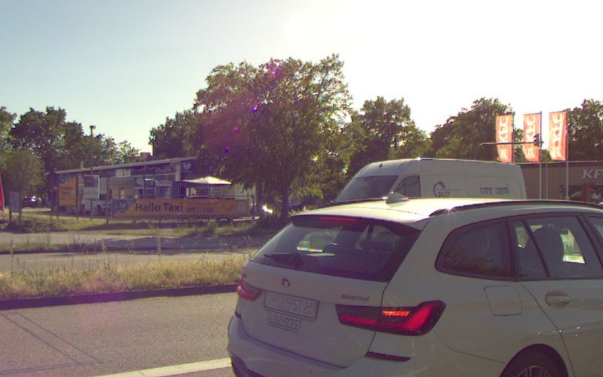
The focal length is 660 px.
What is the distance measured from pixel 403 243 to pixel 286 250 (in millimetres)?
733

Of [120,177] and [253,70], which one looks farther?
[120,177]

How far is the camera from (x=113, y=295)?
8.94 m

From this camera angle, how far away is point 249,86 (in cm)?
3092

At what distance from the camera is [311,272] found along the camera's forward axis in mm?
3692

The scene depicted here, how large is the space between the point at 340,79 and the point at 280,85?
2937mm

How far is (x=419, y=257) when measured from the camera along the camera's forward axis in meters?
3.68

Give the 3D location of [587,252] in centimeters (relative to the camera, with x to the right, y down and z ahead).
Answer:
(181, 40, 465)

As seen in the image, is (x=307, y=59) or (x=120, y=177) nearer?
(x=307, y=59)

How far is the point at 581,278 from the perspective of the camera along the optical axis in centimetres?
430

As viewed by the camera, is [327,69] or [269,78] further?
[327,69]

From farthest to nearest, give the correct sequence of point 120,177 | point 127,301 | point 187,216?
point 120,177
point 187,216
point 127,301

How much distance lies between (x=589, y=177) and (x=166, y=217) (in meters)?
58.3

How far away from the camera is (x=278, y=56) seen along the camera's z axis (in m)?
33.1

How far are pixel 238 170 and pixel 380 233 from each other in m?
28.6

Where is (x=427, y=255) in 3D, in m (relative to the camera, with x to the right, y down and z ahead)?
(0.65, 0.34, 3.67)

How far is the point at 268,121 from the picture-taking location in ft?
102

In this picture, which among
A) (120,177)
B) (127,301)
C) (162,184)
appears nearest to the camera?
(127,301)

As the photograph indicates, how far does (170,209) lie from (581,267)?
31444mm

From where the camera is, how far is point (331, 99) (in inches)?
1325

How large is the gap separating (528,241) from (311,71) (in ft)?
95.3

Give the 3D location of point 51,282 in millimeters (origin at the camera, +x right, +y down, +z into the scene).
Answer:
(-3422, 1243, 8706)

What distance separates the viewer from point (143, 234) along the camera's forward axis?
2678 centimetres
